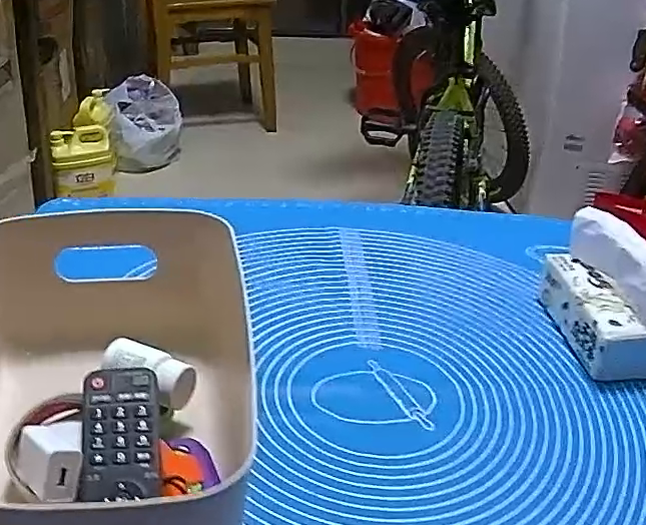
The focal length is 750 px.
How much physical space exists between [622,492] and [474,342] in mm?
199

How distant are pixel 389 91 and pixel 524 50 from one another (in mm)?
710

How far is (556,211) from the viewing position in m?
1.896

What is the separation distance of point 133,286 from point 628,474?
0.423 m

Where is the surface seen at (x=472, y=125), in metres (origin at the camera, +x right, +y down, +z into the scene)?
(0.265, -0.243, 1.277)

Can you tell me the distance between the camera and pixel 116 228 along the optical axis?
1.881 ft

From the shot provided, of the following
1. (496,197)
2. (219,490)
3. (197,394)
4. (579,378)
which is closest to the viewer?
(219,490)

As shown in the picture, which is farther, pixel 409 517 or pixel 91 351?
pixel 91 351

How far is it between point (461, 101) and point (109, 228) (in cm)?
91.4

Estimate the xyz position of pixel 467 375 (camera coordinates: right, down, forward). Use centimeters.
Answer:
(12.3, 9.1, 61.7)

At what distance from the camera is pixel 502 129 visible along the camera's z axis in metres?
1.830

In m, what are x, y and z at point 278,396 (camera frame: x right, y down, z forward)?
(-0.034, 0.104, 0.574)

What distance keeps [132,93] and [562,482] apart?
1.887 metres

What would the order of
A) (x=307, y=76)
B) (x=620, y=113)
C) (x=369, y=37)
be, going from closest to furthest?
(x=620, y=113)
(x=369, y=37)
(x=307, y=76)

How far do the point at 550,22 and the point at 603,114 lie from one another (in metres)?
0.253

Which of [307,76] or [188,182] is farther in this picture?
[307,76]

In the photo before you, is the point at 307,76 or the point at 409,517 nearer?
the point at 409,517

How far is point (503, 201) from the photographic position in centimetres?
197.0

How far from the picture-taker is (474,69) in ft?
4.307

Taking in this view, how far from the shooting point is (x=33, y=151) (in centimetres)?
147.1

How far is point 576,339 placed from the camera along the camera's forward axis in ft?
2.135

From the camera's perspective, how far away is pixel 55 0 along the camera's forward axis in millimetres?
1717

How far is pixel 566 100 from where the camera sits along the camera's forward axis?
1.737 metres
